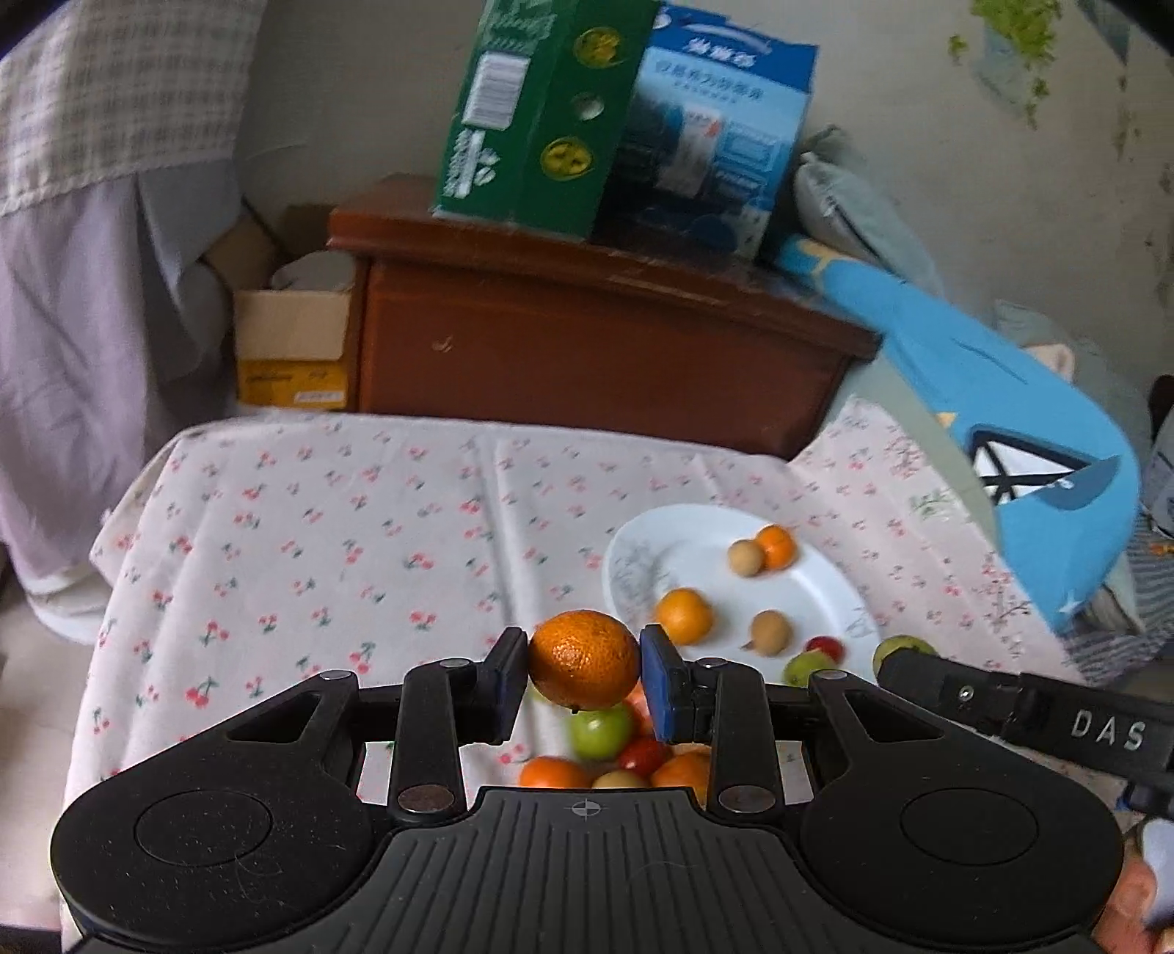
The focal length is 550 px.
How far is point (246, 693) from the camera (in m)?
0.216
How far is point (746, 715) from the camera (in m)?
0.081
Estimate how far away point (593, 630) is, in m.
0.140
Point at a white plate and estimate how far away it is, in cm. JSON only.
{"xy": [679, 544], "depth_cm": 38.9}
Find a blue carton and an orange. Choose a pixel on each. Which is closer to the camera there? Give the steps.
Blue carton: pixel (719, 100), depth ~ 49.5 cm
Orange: pixel (585, 657), depth ~ 13.5 cm
Depths: 13.5 < 49.5
Closer to the camera: orange
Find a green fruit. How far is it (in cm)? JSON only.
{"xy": [601, 733], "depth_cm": 23.4}
